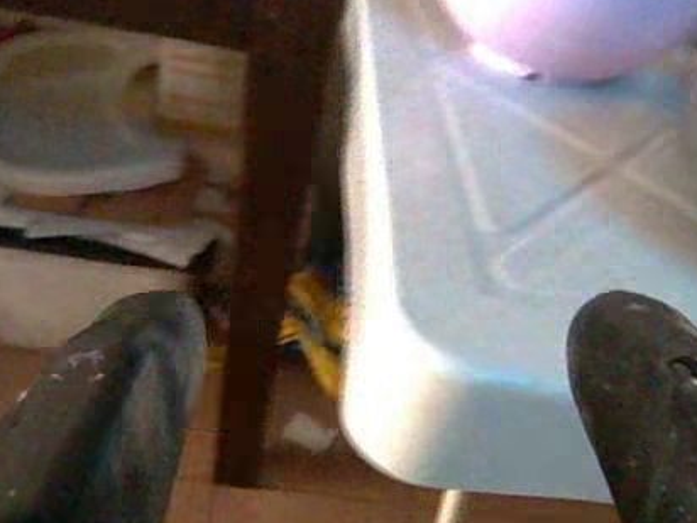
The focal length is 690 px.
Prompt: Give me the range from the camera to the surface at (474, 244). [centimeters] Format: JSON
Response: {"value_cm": 20.2}

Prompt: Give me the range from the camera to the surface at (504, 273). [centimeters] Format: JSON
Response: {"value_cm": 19.2}

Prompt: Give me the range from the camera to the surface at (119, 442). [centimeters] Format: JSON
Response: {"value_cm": 6.8}

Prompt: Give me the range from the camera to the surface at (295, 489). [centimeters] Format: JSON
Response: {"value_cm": 90.1}

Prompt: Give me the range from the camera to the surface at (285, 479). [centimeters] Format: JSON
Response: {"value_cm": 91.0}

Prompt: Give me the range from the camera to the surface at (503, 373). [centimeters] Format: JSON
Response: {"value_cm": 15.8}

